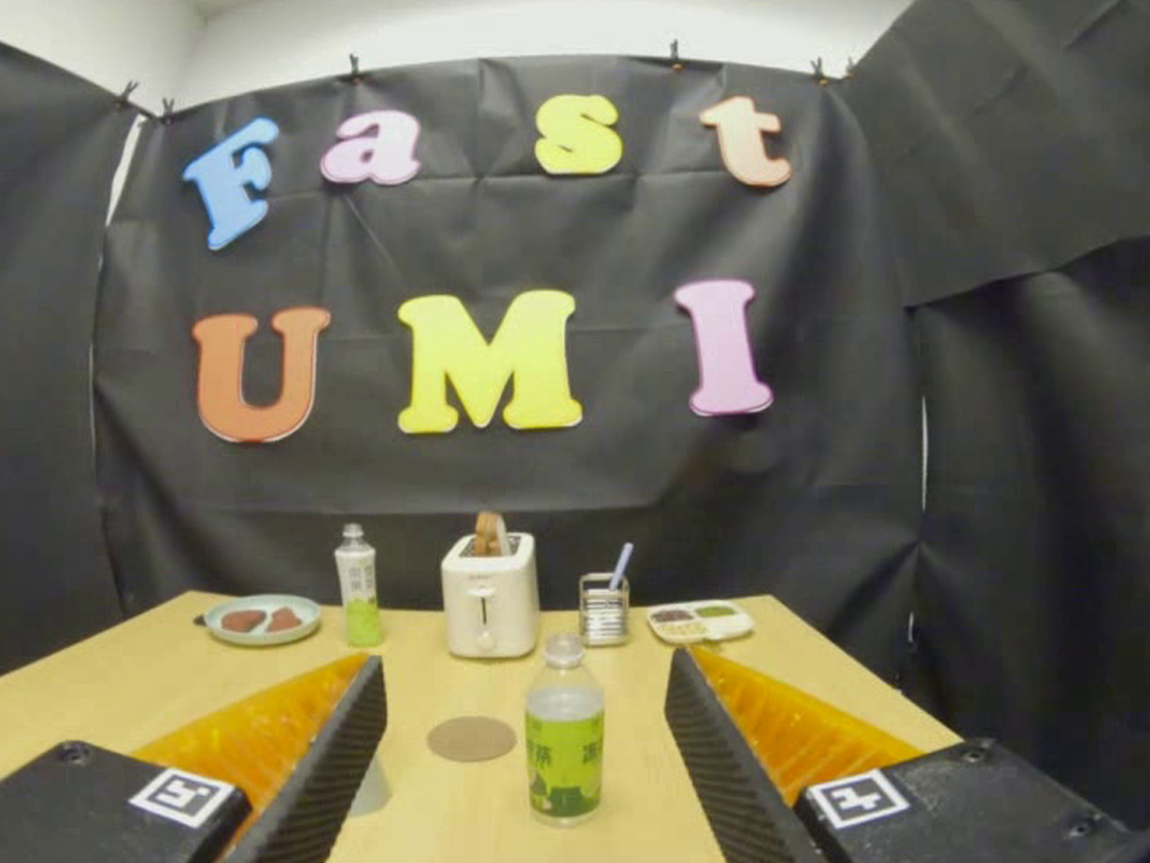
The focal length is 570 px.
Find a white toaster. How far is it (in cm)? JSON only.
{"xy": [490, 595], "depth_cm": 72.9}
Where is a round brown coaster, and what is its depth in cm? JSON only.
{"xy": [471, 739], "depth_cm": 50.3}
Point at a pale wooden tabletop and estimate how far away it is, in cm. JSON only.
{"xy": [94, 689], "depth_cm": 47.0}
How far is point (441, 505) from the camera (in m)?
1.033
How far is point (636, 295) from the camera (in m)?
1.076
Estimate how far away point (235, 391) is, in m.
1.061
